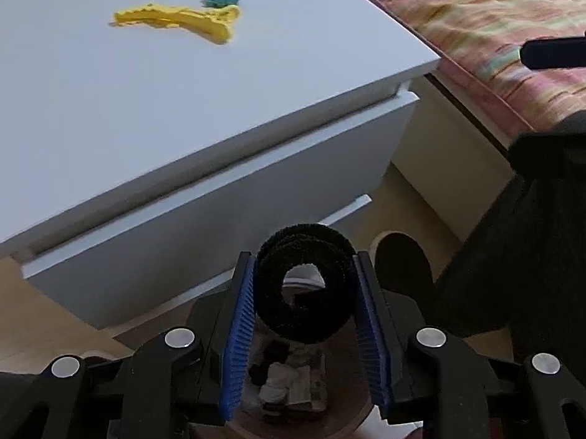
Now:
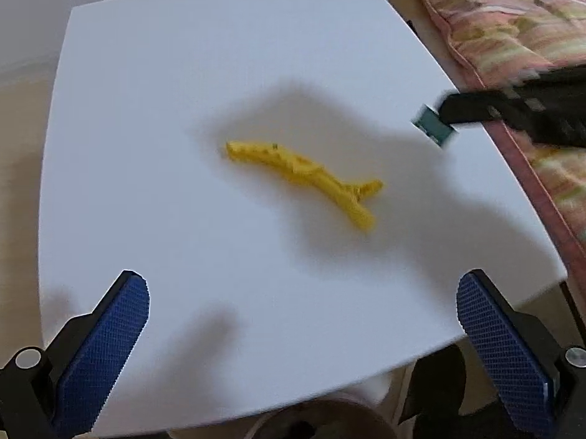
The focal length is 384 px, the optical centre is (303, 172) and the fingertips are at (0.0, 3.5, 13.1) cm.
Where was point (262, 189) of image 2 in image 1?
[143, 35]
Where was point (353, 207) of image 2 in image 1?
[214, 24]
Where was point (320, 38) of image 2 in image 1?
out of view
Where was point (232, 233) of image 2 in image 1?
[120, 64]
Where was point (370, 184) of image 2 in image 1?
[228, 10]
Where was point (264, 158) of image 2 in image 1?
[142, 16]
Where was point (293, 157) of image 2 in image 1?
[163, 7]
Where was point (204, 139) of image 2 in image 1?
[100, 20]
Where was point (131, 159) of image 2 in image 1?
[45, 46]
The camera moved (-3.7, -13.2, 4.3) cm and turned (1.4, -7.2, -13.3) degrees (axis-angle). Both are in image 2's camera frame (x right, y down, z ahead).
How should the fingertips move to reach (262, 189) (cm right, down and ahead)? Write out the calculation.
Match in image 1: (143, 35)
Lens distortion: too large to triangulate
Depth ≈ 24.0 cm
Right of the camera = (x − centre x) × depth ÷ focal length = (262 − 303) × 24.0 ÷ 384 = -2.6 cm
Down from the camera = (y − centre y) × depth ÷ focal length = (189 − 172) × 24.0 ÷ 384 = 1.1 cm
Offset = (right, down, depth) − fingertips = (-2.6, 1.1, 24.0) − (0.0, 3.5, 13.1) = (-2.6, -2.4, 10.9) cm
If I closed now, would that point be between the fingertips? no
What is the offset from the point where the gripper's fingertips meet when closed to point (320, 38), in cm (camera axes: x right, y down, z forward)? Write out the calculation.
Match in image 1: out of view, so can't triangulate
Depth ≈ 33.9 cm
Right of the camera ≈ 1.6 cm
Down from the camera ≈ -12.3 cm
Offset = (right, down, depth) − fingertips = (1.6, -12.3, 33.9) − (0.0, 3.5, 13.1) = (1.6, -15.8, 20.8) cm
If I closed now, would that point be between the fingertips? no
